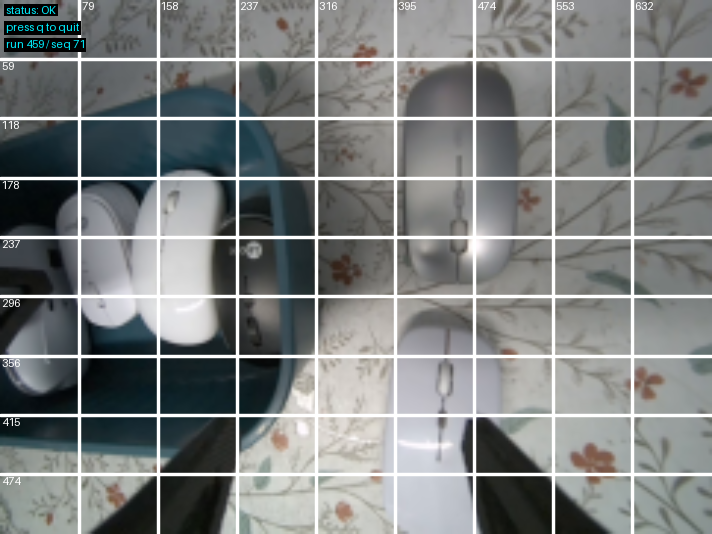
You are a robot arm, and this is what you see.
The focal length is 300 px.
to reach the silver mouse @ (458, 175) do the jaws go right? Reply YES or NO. YES
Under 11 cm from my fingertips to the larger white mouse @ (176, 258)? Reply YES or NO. NO
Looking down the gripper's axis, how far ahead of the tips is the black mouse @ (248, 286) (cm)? 8.3 cm
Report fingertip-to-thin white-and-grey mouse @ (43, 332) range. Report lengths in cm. 22.6 cm
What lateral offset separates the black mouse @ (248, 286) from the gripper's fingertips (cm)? Left by 6.0 cm
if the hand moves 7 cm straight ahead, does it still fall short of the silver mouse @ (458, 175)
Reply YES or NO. YES
